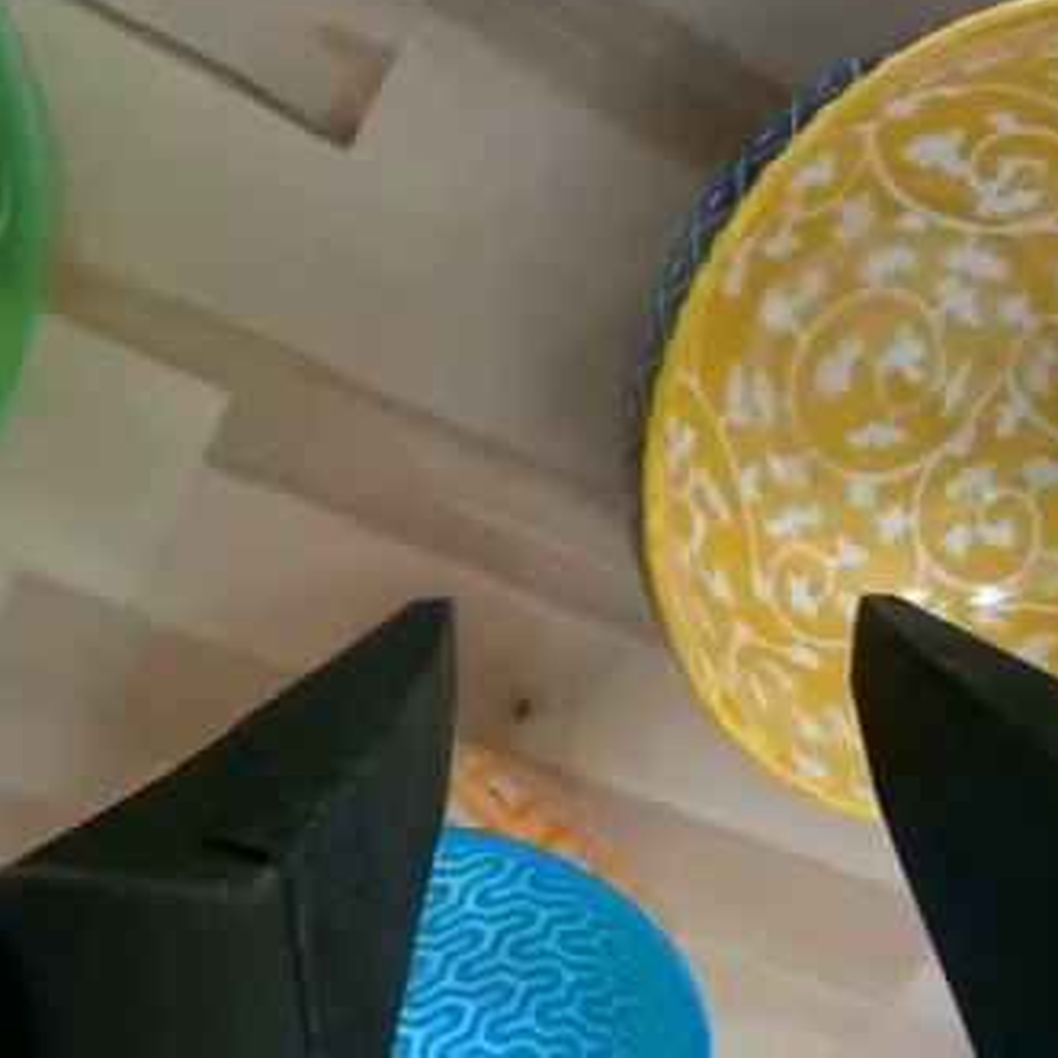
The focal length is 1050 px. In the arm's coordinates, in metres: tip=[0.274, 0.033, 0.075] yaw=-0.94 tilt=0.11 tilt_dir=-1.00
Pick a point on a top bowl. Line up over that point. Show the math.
Top bowl: at (1053, 386)
Going straight down, the gripper lands at: (646, 564)
Offset right in the picture ≈ 0.084 m
Offset up in the picture ≈ 0.004 m
Picture right, in the arm's axes = (cos(yaw), sin(yaw)) = (cos(-0.94), sin(-0.94)) = (0.590, -0.808)
Picture up, in the arm's axes = (-sin(yaw), cos(yaw)) = (0.808, 0.590)
Move = offset right × picture right + offset up × picture up = 0.084 × (0.590, -0.808) + 0.004 × (0.808, 0.590) = (0.053, -0.066) m
New position = tip + move = (0.274, 0.033) + (0.053, -0.066) = (0.327, -0.033) m
Distance to move = √(0.053² + (-0.066)²) = 0.085 m
Lined up already (within 0.02 m)? 0.085 ≥ 0.02, so no
